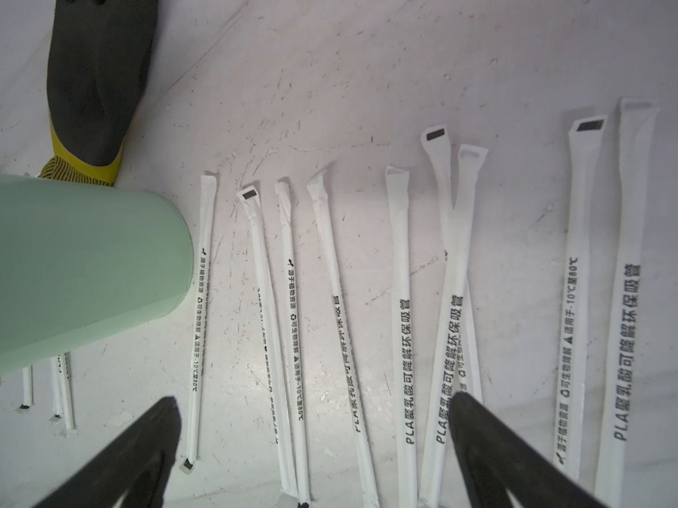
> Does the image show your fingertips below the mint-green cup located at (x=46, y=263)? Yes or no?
yes
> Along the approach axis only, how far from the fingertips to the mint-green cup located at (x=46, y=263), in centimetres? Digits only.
5.8
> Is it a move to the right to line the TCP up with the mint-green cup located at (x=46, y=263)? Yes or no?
no
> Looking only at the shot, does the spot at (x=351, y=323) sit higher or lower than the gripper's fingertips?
higher
